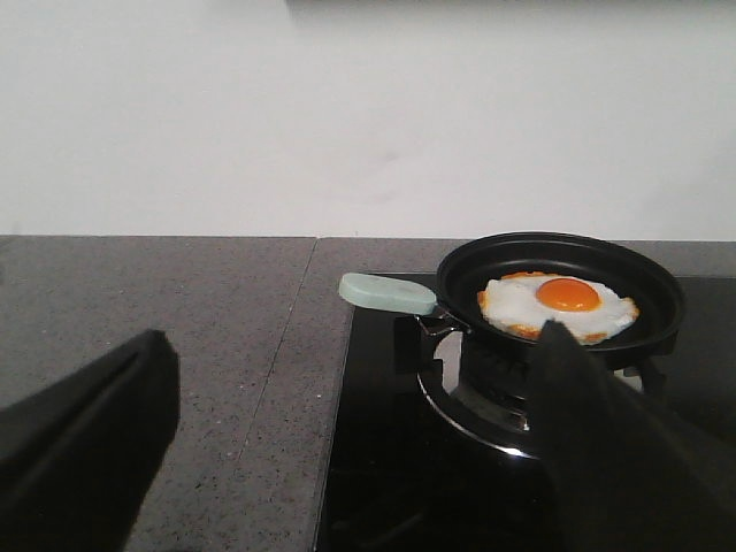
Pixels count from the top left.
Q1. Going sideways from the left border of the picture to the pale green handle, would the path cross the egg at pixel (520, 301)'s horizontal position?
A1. no

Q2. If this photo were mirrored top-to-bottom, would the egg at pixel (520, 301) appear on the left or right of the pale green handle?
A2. right

